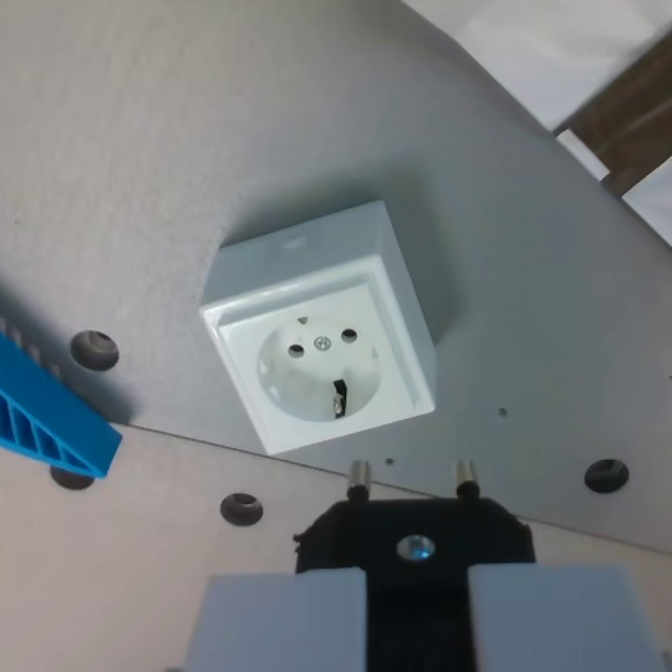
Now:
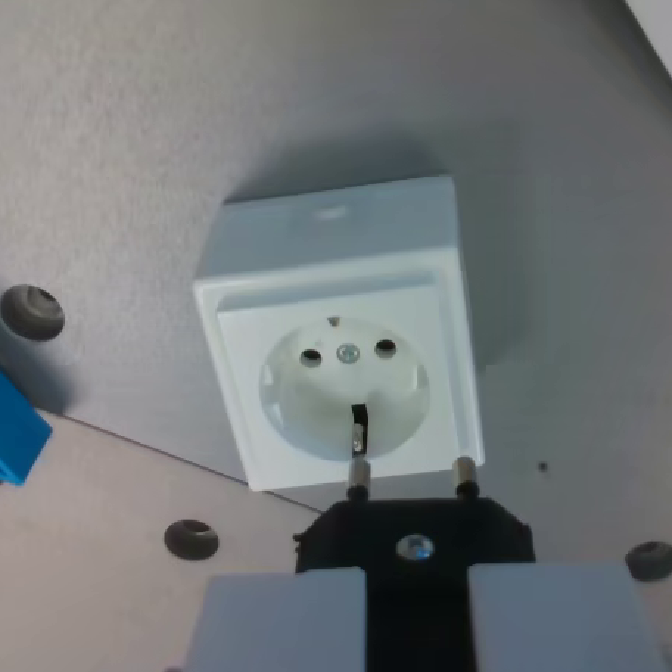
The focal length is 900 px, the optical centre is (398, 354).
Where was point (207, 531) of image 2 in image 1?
[253, 502]
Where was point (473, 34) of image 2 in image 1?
[377, 97]
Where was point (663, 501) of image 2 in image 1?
[604, 426]
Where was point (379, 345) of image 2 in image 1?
[344, 334]
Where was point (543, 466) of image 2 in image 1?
[503, 412]
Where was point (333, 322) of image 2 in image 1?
[302, 321]
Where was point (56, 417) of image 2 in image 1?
[124, 427]
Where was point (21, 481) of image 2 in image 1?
[104, 474]
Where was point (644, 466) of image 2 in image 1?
[582, 400]
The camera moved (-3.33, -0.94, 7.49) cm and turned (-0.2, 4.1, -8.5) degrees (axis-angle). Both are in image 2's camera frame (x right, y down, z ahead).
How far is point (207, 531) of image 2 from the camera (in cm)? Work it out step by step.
In image 1: (253, 502)
Lens distortion: small
With the camera's turn undone = (253, 502) rotated by (0.2, -4.1, 8.5) degrees = (166, 473)
Disparity in y = 473 - 531 = -58 px
Pixels from centre = 473 - 354 = 119 px
Depth = (focal length * move down - pixels from centre * move ahead) / disparity = (900 * (-0.94) - 119 * 7.49) / (-58) = (-846 - 891.31) / (-58) = -1737.31 / (-58) = 30.0 cm
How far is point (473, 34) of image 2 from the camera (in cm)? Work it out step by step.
In image 1: (377, 97)
Lens distortion: small
With the camera's turn undone = (377, 97) rotated by (0.2, -4.1, 8.5) degrees = (351, 88)
Disparity in x = 351 - 473 = -122 px
Pixels from centre = 351 - 398 = -47 px
Depth = (focal length * move right - pixels from centre * move ahead) / disparity = (900 * (-3.33) - (-47) * 7.49) / (-122) = (-2997 - (-352.03)) / (-122) = -2644.97 / (-122) = 21.7 cm
